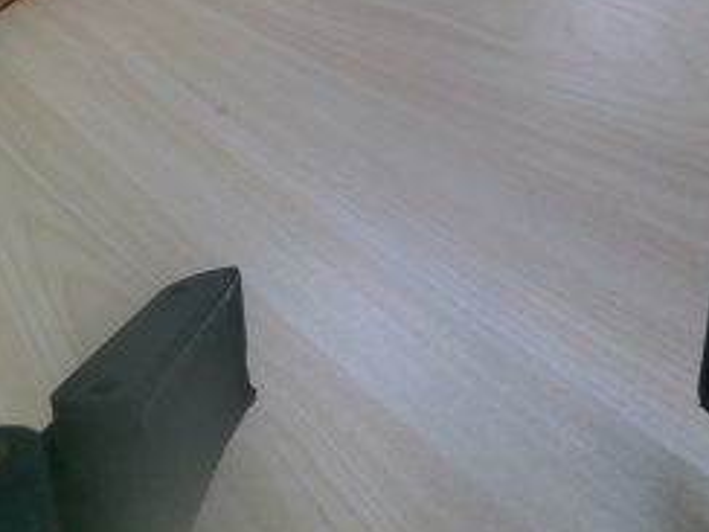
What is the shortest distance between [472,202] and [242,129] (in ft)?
0.323

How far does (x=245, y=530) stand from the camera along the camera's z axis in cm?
15.0

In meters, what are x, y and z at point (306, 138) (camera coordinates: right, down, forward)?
(-0.016, -0.045, 0.222)

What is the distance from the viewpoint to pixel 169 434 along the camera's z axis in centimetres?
7.5

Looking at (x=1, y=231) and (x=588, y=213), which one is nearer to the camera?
(x=588, y=213)

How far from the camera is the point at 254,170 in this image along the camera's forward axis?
0.729 ft

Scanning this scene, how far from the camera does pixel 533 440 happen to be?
0.138m

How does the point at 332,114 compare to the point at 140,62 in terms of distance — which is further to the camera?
the point at 140,62

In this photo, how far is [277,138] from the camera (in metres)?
0.228

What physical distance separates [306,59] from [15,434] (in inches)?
8.08

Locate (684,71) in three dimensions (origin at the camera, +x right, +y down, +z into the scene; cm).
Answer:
(10.0, -5.9, 18.2)

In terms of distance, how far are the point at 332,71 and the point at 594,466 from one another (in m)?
0.170

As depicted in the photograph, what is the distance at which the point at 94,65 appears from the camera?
301mm

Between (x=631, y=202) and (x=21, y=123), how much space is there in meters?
0.258

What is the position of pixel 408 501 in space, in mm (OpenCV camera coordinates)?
(12, 53, 141)

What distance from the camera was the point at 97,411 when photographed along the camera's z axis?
68mm

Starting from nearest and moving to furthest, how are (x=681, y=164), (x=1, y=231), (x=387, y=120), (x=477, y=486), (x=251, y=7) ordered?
(x=477, y=486) < (x=681, y=164) < (x=387, y=120) < (x=1, y=231) < (x=251, y=7)

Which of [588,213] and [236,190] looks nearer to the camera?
[588,213]

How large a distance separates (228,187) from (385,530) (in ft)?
0.422

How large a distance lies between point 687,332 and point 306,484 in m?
0.096

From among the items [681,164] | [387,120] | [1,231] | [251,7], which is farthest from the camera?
[251,7]

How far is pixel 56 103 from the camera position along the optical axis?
0.957ft

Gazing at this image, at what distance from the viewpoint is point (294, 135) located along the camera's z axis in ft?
0.741
